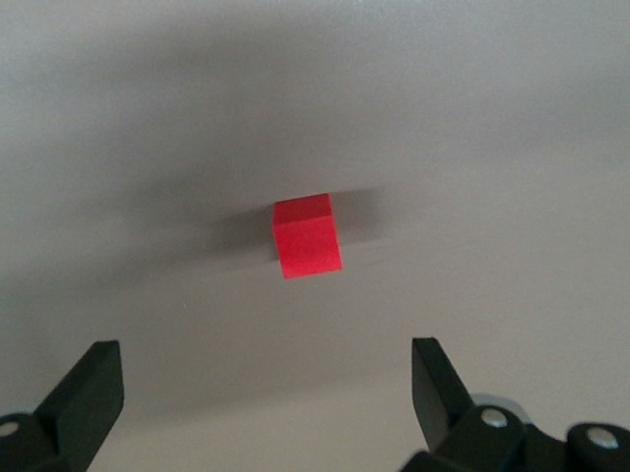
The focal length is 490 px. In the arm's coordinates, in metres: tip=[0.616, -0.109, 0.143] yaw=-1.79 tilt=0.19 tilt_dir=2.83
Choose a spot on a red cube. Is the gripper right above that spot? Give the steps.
Red cube: at (304, 230)
Going straight down, the gripper lands at: (284, 192)
Gap right in the image ≈ 0.012 m
Gap up in the image ≈ -0.012 m
Image right, in the arm's axes = (cos(yaw), sin(yaw)) = (cos(-1.79), sin(-1.79)) = (-0.217, -0.976)
Image up, in the arm's axes = (-sin(yaw), cos(yaw)) = (0.976, -0.217)
Move = gap right × image right + gap up × image up = 0.012 × (-0.217, -0.976) + (-0.012) × (0.976, -0.217) = (-0.014, -0.009) m
Goal = tip + move = (0.616, -0.109) + (-0.014, -0.009) = (0.602, -0.118) m
Distance to move = √((-0.014)² + (-0.009)²) = 0.017 m
Lined up (within 0.02 m)? 0.017 < 0.02, so yes
